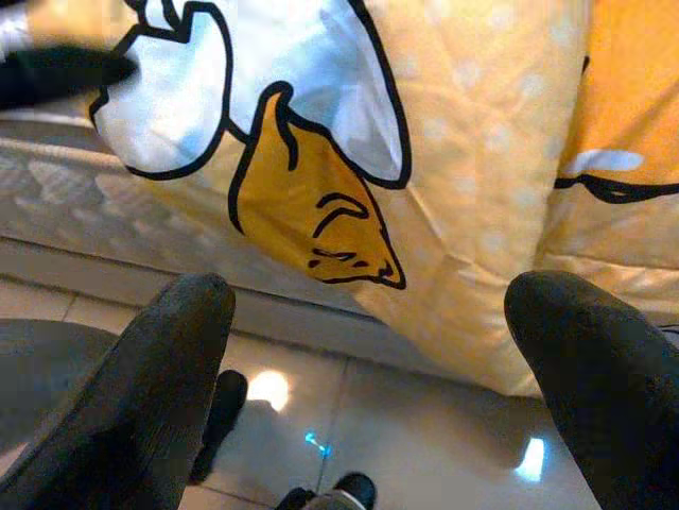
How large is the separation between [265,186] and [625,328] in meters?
0.208

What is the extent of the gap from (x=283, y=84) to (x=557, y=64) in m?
0.124

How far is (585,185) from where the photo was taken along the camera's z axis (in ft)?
0.755

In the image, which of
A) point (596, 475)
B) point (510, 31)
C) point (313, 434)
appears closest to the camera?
point (596, 475)

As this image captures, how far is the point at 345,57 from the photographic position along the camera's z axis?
7.83 inches

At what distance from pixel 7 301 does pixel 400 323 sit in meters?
0.856

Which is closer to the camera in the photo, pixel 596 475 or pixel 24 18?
pixel 596 475

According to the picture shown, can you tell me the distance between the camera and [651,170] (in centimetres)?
21.8

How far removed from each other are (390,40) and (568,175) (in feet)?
0.393

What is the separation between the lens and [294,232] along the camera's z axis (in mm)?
284

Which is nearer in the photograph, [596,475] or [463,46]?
[596,475]

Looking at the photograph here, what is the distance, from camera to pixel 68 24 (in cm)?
24.5

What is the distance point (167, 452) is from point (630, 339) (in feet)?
0.246

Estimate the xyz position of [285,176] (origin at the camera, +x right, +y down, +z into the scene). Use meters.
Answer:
(-0.032, -0.043, 0.249)

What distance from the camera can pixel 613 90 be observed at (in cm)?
21.0

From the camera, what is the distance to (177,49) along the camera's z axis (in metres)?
0.232

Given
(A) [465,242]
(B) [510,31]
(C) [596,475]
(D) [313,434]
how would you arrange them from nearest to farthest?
(C) [596,475]
(B) [510,31]
(A) [465,242]
(D) [313,434]

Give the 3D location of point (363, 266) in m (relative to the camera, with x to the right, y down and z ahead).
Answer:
(0.016, 0.010, 0.302)

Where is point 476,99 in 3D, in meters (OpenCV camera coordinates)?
(0.058, -0.065, 0.183)

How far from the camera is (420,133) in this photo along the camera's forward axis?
0.199 meters

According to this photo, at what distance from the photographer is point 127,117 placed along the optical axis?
0.800 ft

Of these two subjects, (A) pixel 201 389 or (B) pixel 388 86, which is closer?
(A) pixel 201 389

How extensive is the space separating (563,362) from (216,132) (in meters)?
0.204
